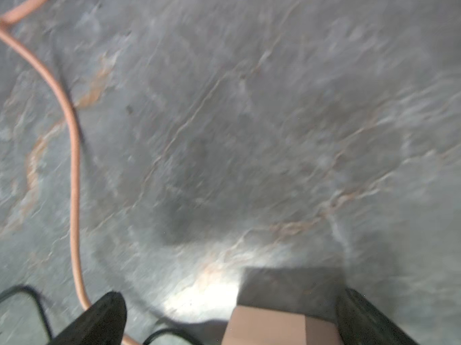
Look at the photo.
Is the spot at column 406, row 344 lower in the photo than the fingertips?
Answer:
Yes.
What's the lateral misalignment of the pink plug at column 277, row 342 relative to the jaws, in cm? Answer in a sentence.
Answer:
Measured sideways from the fingers, the position of the pink plug at column 277, row 342 is 2.0 cm to the right.
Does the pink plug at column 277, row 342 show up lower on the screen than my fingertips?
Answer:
Yes.
